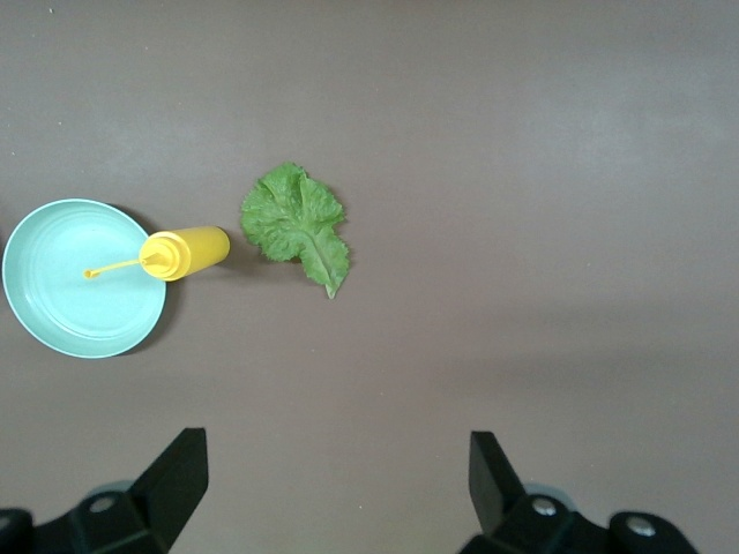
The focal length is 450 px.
<question>what depth is the spot at <456, 177> at
(in m)</question>
<answer>0.548 metres</answer>
<question>What's the depth of the spot at <684, 353> in this frame in m?</question>
<answer>0.583 metres</answer>
<question>Length of the straight line joining the spot at <456, 177> and the spot at <180, 406> in m?</question>
<answer>0.468 metres</answer>
<question>how far the spot at <236, 266> from the spot at <528, 525>
(in m)</question>
<answer>0.517 metres</answer>
<question>What distance separates the spot at <180, 406> from the camera in m?</question>
<answer>0.595 metres</answer>
<question>What's the depth of the spot at <236, 266> in this frame in m?</question>
<answer>0.566 metres</answer>
<question>From where this photo was taken, how far away is the spot at <528, 525> in m?</question>
<answer>0.098 metres</answer>
<question>What's the depth of the spot at <150, 209> in this frame in m?</question>
<answer>0.553 metres</answer>
